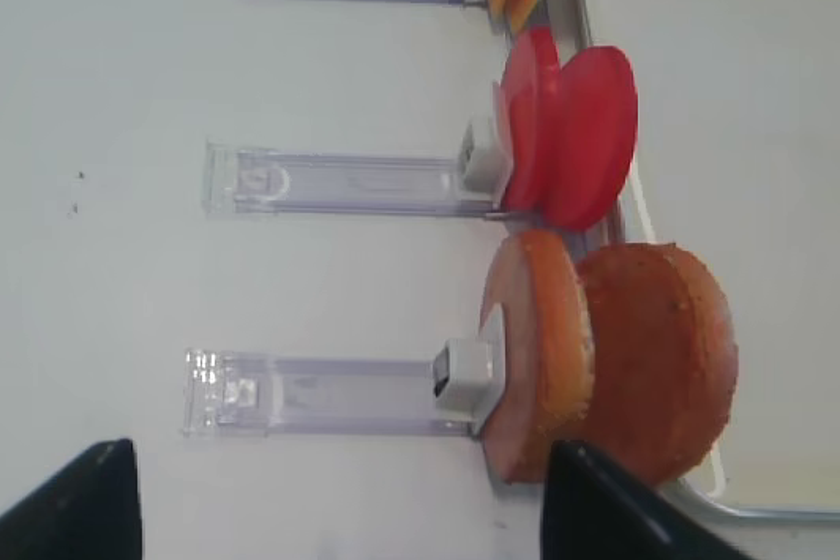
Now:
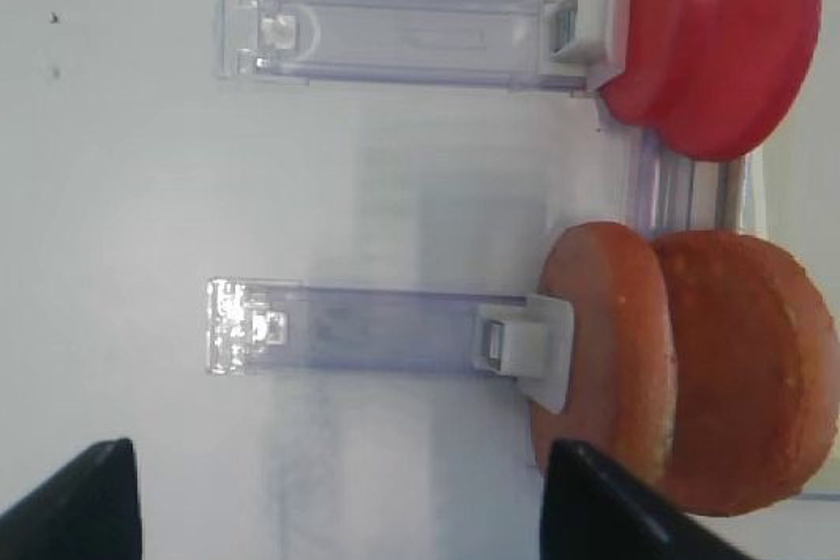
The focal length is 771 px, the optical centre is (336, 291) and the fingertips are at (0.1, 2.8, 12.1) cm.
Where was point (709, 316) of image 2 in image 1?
[615, 300]
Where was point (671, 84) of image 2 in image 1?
[544, 156]
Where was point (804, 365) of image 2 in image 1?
[690, 287]
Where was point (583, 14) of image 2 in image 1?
[477, 135]
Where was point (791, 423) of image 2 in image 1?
[694, 337]
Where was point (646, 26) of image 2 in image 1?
[520, 127]
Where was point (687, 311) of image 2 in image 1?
[599, 309]
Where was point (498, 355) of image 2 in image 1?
[446, 374]
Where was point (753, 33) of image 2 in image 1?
[594, 115]
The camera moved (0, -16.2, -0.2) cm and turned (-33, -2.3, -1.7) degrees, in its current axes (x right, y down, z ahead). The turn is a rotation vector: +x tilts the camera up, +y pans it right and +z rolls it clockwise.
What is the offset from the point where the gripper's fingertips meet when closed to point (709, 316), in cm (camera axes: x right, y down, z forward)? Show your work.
In image 1: (615, 300)
Lens distortion: small
With the camera's turn undone = (615, 300) rotated by (33, 2.3, 1.7) degrees = (713, -190)
Disparity in y = -190 - 316 = -506 px
Pixels from centre = -190 - 291 = -481 px
Depth = (focal length * move down - pixels from centre * move ahead) / disparity = (771 * (-16.2) - (-481) * (-0.2)) / (-506) = (-12490.2 - 96.2) / (-506) = -12586.4 / (-506) = 24.9 cm
Right of the camera = (x - centre x) * depth / focal length = (709 - 336) * 24.9 / 771 = 12.0 cm
Down from the camera = (y - centre y) * depth / focal length = (316 - 291) * 24.9 / 771 = 0.8 cm
Offset = (right, down, depth) - fingertips = (12.0, 0.8, 24.9) - (0.1, 2.8, 12.1) = (11.9, -2.0, 12.8) cm
If I closed now, would that point be between the fingertips? no
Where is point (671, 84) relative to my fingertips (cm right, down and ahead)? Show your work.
In image 1: (544, 156)
Lens distortion: small
With the camera's turn undone = (544, 156) rotated by (33, 2.3, 1.7) degrees = (670, -423)
Disparity in y = -423 - 84 = -507 px
Pixels from centre = -423 - 291 = -714 px
Depth = (focal length * move down - pixels from centre * move ahead) / disparity = (771 * (-16.2) - (-714) * (-0.2)) / (-507) = (-12490.2 - 142.8) / (-507) = -12633 / (-507) = 24.9 cm
Right of the camera = (x - centre x) * depth / focal length = (671 - 336) * 24.9 / 771 = 10.8 cm
Down from the camera = (y - centre y) * depth / focal length = (84 - 291) * 24.9 / 771 = -6.7 cm
Offset = (right, down, depth) - fingertips = (10.8, -6.7, 24.9) - (0.1, 2.8, 12.1) = (10.7, -9.5, 12.8) cm
If I closed now, would that point be between the fingertips? no
